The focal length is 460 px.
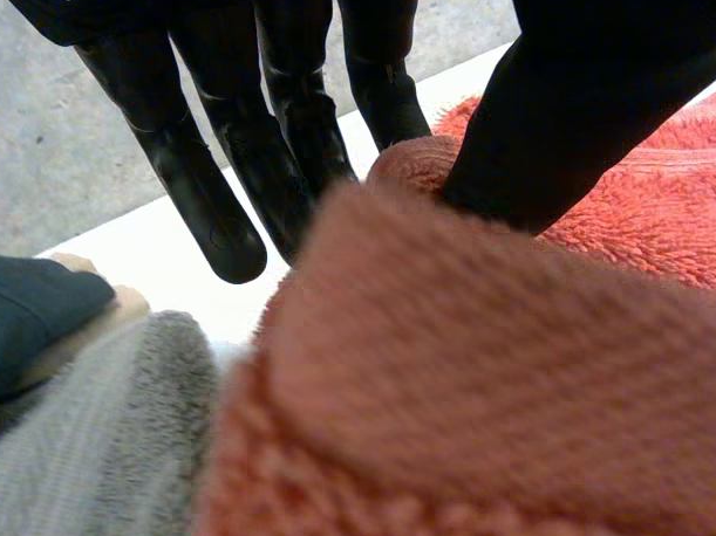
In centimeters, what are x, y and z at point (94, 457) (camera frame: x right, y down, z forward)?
(-7.5, 5.4, 12.9)

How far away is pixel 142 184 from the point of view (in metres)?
0.513

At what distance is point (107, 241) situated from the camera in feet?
1.389

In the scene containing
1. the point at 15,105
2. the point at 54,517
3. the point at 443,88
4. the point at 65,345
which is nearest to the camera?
the point at 54,517

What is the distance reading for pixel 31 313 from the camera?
0.597 ft

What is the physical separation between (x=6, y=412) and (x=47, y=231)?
39.0cm

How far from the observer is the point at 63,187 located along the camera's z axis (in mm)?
479

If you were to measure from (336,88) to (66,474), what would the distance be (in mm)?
549

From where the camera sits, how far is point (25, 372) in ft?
0.584

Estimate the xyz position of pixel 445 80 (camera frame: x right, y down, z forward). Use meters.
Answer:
(0.112, -0.240, 0.588)

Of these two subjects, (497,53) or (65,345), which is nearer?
(65,345)

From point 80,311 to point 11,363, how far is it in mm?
37

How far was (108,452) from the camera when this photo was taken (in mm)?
129

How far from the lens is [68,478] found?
12.5 centimetres

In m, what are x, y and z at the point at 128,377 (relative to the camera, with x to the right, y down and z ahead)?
(-0.076, 0.036, 0.151)

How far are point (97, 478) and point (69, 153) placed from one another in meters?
0.451

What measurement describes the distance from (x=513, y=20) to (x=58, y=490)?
78.0 cm

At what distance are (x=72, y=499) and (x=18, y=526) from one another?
12 millimetres

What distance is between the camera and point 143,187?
1.689ft

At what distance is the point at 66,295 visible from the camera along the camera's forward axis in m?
0.199

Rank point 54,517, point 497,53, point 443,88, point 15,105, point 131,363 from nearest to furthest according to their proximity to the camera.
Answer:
point 54,517, point 131,363, point 15,105, point 443,88, point 497,53

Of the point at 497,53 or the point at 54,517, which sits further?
the point at 497,53
